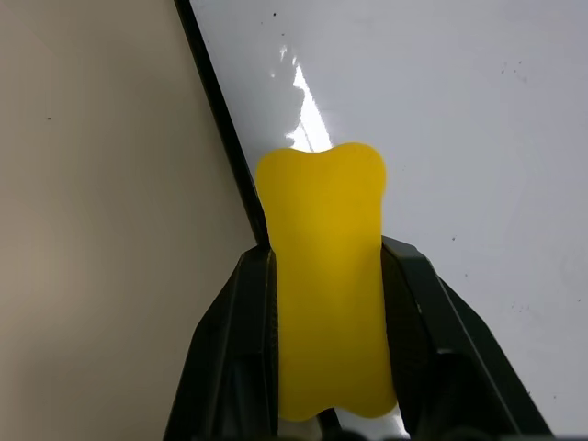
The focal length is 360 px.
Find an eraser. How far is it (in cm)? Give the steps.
Location: (327, 285)
Edges: (319, 152), (331, 407)
Apparent size = √((331 − 319)² + (407 − 152)²) = 255 px
Actual size ≈ 6.0 cm
Distance from the camera = focal length × actual size ÷ apparent size = 360 × 6.0 ÷ 255 = 8.5 cm
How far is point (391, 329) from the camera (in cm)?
7.8
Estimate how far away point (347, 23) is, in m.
0.12
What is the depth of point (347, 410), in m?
0.08
